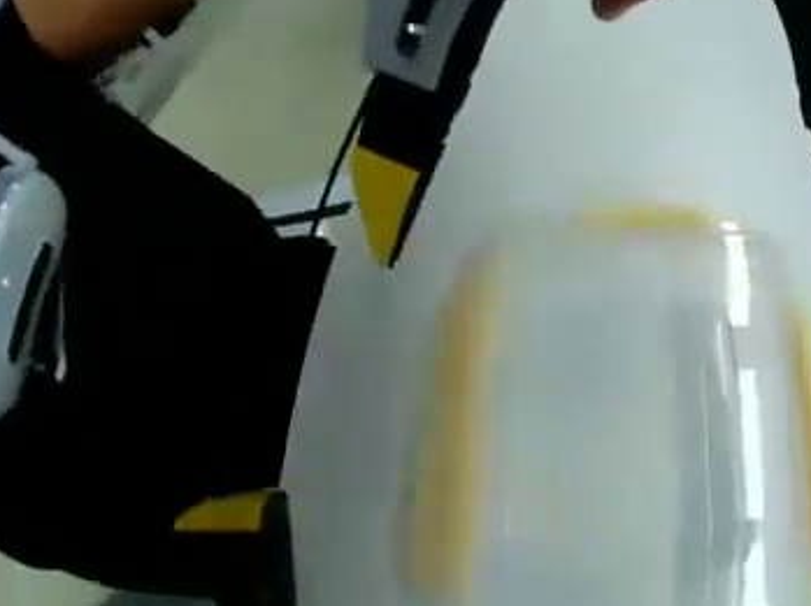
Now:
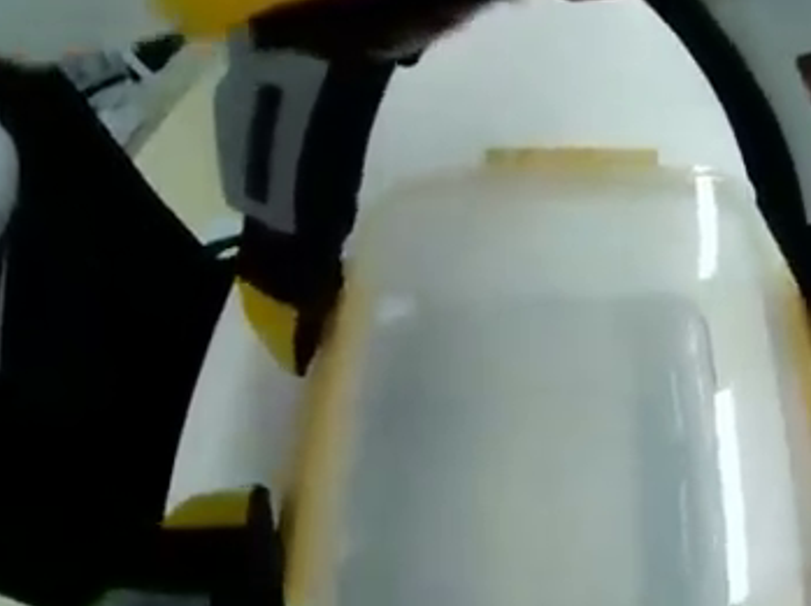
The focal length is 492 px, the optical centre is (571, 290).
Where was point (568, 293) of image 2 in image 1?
[623, 297]
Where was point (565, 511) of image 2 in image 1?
[625, 470]
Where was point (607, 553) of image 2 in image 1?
[655, 501]
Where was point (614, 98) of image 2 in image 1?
[655, 112]
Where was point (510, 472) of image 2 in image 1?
[583, 441]
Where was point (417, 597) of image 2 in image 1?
[513, 540]
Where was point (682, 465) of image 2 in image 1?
[710, 435]
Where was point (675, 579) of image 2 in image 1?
[703, 520]
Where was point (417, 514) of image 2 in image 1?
[512, 475]
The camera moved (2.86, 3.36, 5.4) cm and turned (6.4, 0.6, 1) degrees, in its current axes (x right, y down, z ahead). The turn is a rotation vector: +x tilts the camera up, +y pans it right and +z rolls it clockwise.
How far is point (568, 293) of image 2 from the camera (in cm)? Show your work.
Match in image 1: (623, 297)
Lens distortion: small
Corrected for the turn = (623, 297) rotated by (-6.4, -0.6, -1) degrees = (619, 351)
Shift in y = 351 − 293 = 58 px
Pixels from centre = 351 − 290 = 61 px
Depth = (focal length × move down − pixels from centre × move ahead) / shift = (492 × 3.36 − 61 × 5.4) / 58 = (1653.12 − 329.4) / 58 = 1323.72 / 58 = 22.8 cm
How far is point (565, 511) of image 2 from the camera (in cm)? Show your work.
Match in image 1: (625, 470)
Lens distortion: too large to triangulate
Depth by eye ≈ 17.0 cm
